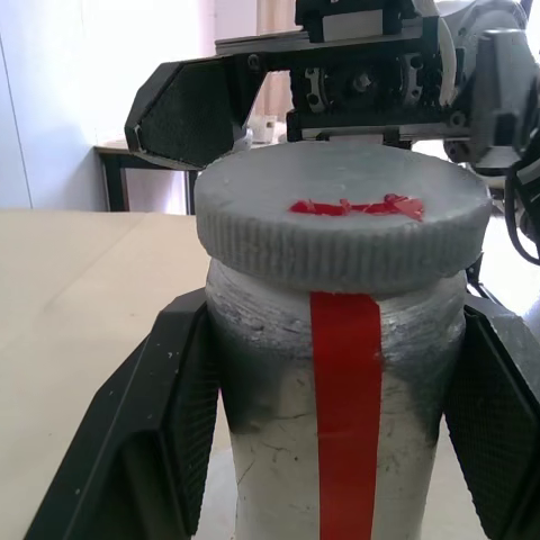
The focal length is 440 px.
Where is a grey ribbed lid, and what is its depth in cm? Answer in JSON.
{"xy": [357, 252], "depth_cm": 5.9}
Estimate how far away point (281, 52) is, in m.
0.138
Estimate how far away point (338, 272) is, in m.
0.060
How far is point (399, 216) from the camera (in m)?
0.061
